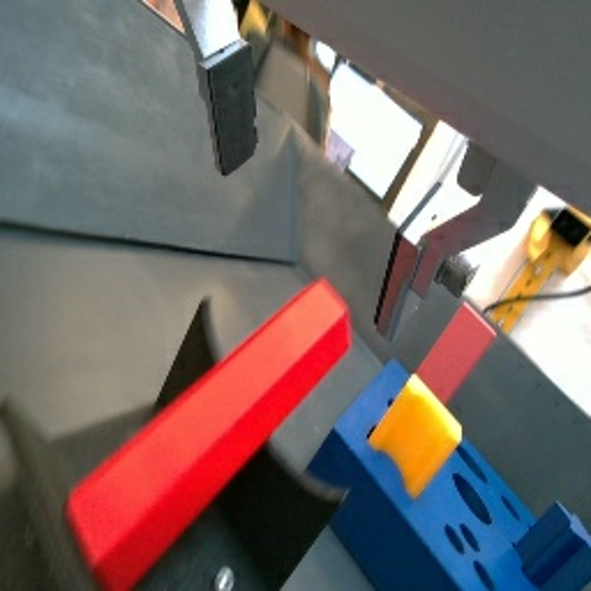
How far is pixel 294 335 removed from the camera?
7.73 inches

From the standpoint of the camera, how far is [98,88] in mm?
340

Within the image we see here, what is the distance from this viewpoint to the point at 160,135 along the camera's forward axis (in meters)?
0.402

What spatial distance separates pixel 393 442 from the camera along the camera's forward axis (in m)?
0.291

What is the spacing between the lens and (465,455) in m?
0.414

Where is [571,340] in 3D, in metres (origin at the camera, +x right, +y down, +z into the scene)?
(0.430, 0.051, 0.543)

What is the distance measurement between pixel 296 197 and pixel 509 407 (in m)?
0.428

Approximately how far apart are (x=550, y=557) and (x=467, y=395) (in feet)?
0.835

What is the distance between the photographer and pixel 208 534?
0.204 metres

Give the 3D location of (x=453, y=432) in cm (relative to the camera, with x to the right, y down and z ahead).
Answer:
(12.2, 7.6, 26.4)

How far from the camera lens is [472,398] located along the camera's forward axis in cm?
53.7

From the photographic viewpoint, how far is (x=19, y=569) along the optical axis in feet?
0.494

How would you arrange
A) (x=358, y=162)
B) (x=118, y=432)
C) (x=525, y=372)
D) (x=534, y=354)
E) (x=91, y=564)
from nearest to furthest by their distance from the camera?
1. (x=91, y=564)
2. (x=118, y=432)
3. (x=525, y=372)
4. (x=534, y=354)
5. (x=358, y=162)

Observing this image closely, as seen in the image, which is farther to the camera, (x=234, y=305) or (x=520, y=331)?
(x=520, y=331)

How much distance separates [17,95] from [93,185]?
0.237 feet

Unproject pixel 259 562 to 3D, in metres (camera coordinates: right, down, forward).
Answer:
(-0.017, 0.115, 0.206)

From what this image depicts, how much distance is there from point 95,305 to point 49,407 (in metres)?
0.087

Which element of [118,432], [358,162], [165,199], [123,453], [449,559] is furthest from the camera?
[358,162]

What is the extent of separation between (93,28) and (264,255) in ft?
0.998

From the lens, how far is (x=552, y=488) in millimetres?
485

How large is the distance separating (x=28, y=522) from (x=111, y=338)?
0.118m

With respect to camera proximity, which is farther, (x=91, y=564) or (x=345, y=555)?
(x=345, y=555)

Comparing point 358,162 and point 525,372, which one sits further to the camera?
point 358,162
